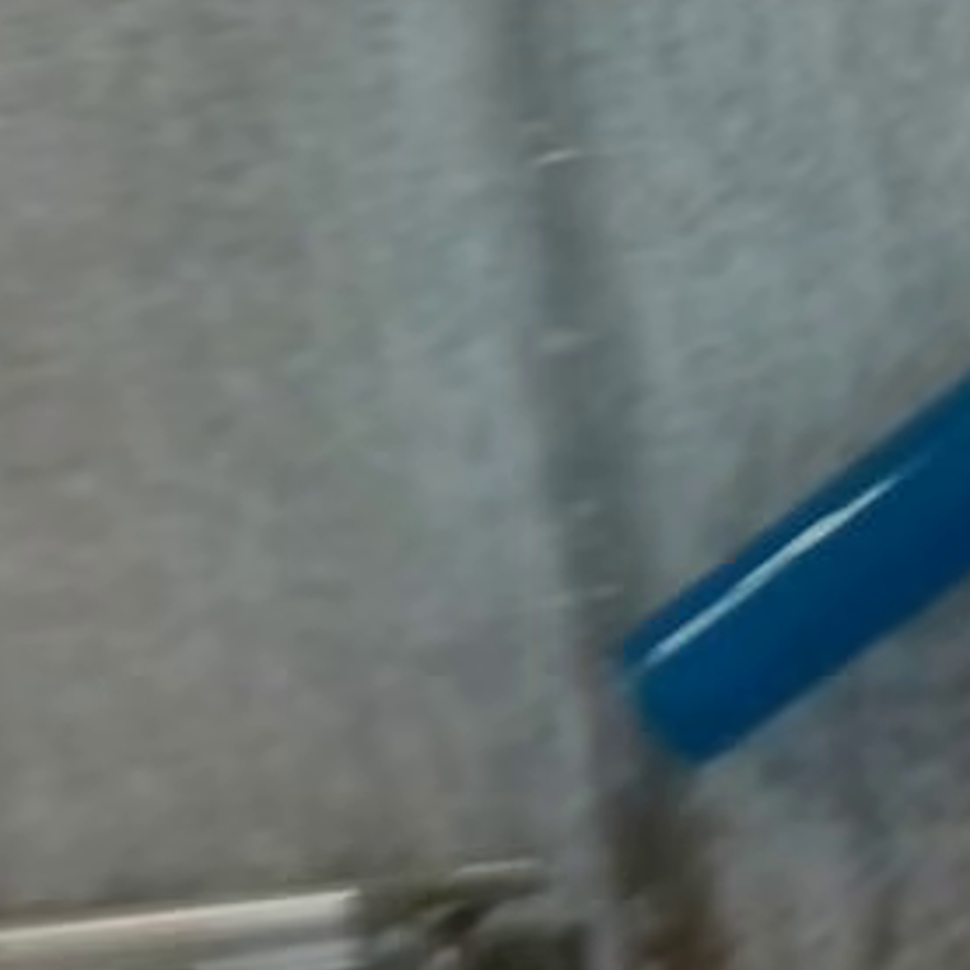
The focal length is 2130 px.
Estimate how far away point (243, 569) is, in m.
0.277
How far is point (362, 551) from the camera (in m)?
0.271
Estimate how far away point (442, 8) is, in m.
0.275
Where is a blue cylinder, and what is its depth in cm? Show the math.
Pixel: (950, 492)
Endpoints: (830, 484), (923, 608)
Span in the image = sqrt((923 - 830)^2 + (608 - 484)^2) = 155 px
Real span: about 1.7 cm
Depth = focal length * real span / span in the image = 2130 * 1.7 / 155 = 23.4 cm
